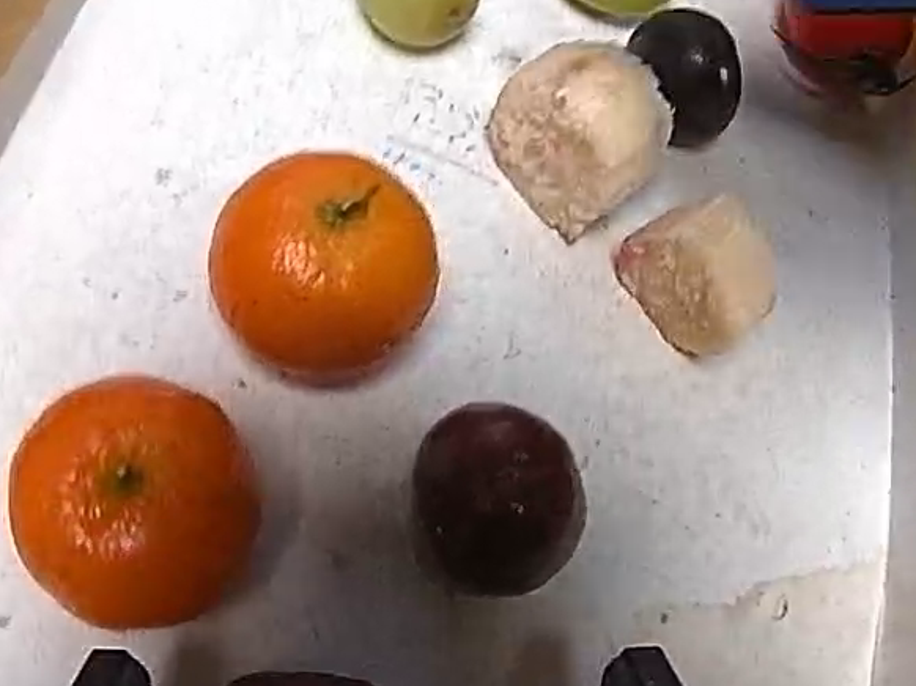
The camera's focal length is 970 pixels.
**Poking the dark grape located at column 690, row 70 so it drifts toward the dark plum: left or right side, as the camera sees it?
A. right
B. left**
A

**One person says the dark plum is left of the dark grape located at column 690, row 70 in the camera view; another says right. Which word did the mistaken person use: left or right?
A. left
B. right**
B

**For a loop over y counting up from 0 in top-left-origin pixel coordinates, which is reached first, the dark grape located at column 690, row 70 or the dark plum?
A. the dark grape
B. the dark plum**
A

